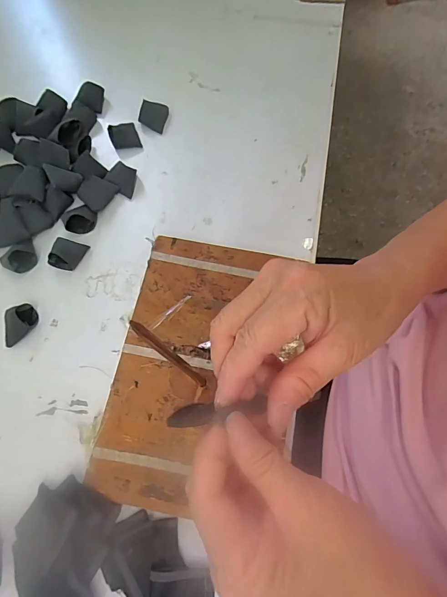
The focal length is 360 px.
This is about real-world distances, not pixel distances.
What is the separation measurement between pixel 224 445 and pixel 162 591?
0.742ft

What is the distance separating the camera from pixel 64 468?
0.348m

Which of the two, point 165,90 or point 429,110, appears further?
point 429,110

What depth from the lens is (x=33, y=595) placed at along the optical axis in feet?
1.027

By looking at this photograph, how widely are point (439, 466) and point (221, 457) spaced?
184 mm

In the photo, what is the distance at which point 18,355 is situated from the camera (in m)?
0.390

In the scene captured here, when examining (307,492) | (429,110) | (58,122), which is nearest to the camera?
(307,492)

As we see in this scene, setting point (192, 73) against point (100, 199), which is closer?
point (100, 199)

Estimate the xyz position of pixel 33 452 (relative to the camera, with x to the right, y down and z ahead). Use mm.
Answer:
(-188, 152, 358)

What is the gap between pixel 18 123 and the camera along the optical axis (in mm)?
479

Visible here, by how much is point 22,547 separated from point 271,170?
1.556ft

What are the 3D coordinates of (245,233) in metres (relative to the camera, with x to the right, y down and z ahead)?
(0.026, -0.078, 0.434)

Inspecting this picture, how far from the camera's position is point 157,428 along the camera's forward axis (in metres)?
0.350

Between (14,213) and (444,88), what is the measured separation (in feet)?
5.575

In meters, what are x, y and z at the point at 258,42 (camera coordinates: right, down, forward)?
(0.052, -0.380, 0.538)

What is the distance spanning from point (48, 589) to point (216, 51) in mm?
663

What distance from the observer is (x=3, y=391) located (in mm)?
381

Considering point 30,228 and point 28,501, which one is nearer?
point 28,501

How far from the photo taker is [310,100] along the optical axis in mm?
502

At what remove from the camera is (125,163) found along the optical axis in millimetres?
472

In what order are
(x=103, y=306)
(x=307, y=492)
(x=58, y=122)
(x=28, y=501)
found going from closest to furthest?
1. (x=307, y=492)
2. (x=28, y=501)
3. (x=103, y=306)
4. (x=58, y=122)

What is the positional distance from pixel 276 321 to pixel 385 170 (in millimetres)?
1390

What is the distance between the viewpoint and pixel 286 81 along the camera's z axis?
0.520 m
